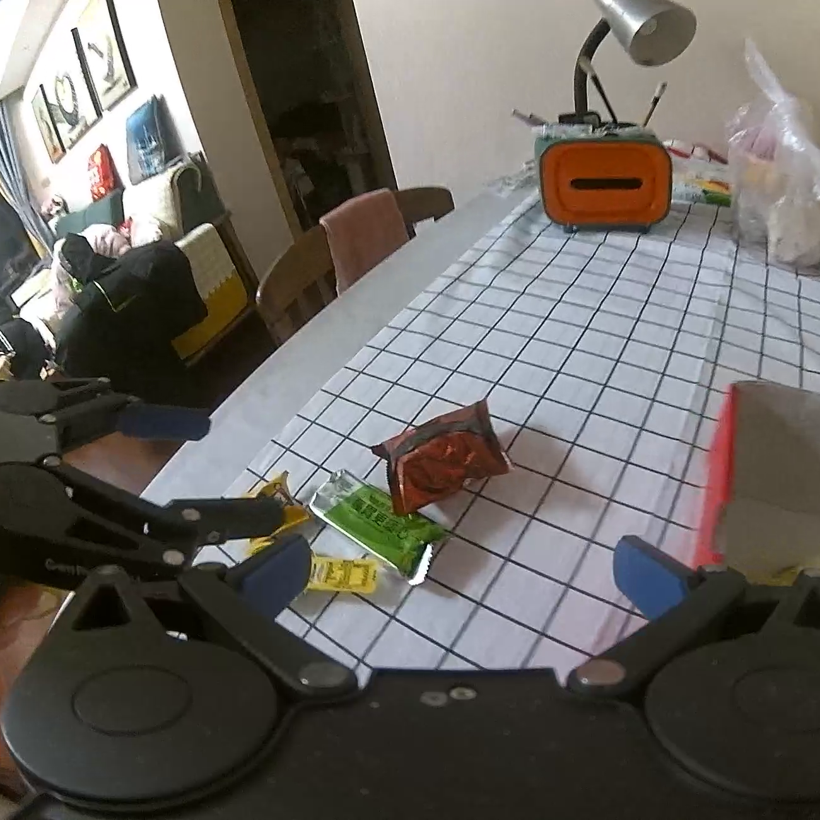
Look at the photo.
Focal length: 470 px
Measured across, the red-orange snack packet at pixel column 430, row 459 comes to 58mm.
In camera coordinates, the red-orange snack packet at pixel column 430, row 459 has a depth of 337mm.
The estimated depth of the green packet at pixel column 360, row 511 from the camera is 344mm.
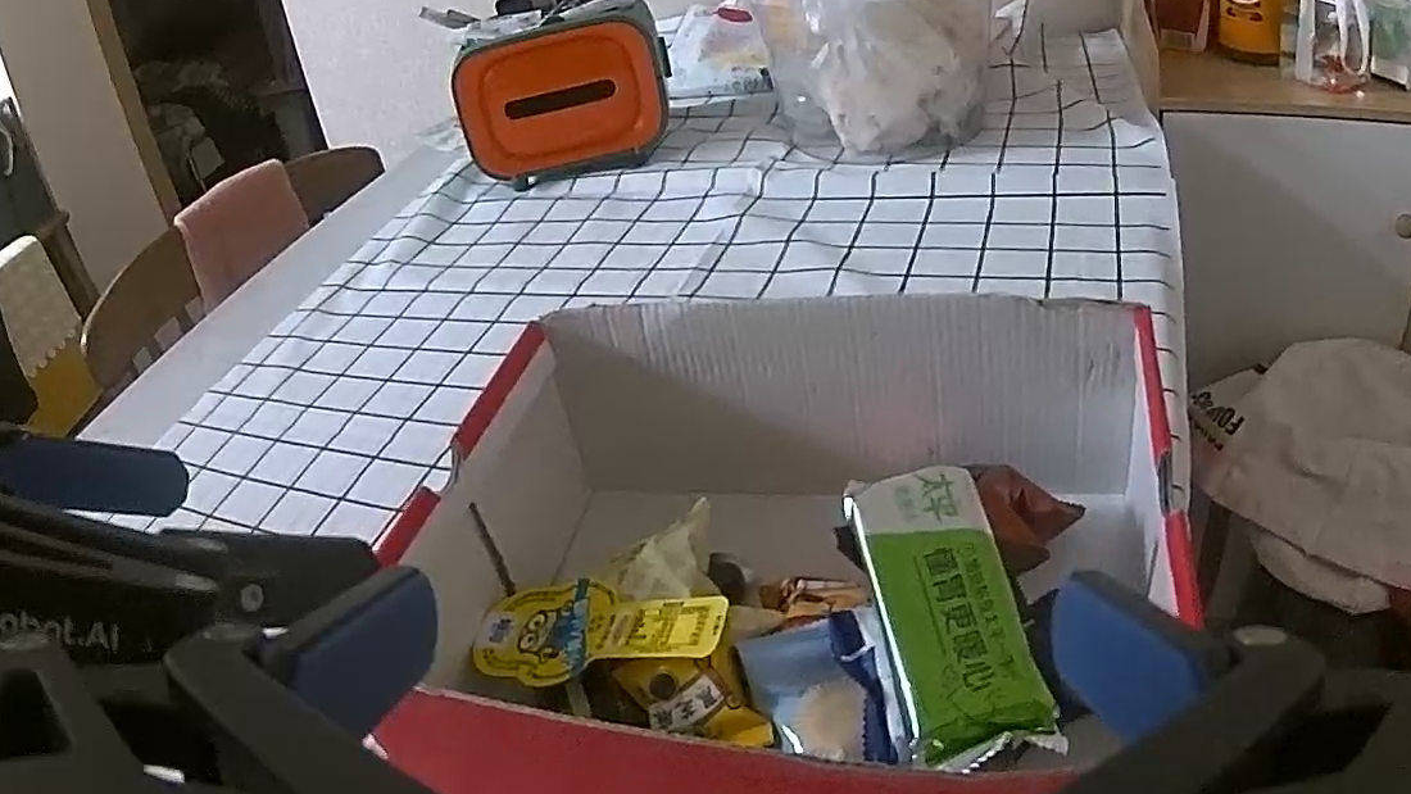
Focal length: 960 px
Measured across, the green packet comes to 43mm.
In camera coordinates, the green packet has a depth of 277mm.
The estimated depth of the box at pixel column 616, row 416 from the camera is 467mm.
